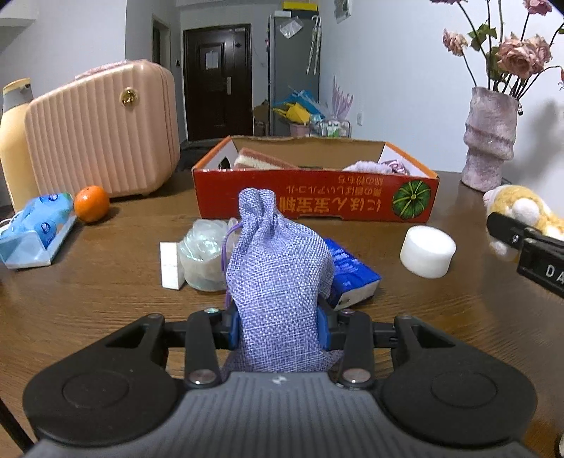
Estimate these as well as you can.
nearer the camera? the spot at (250, 220) or the spot at (361, 221)
=> spot at (250, 220)
does the spot at (245, 179) sit further than 20 inches away from the lens
Return a boolean.
=> false
Depth to the spot at (60, 295), please. Report lengths in inches. Just the number.
=> 8.3
Please tell me whether the spot at (394, 58) or the spot at (391, 289) is farther from the camera.
=> spot at (394, 58)
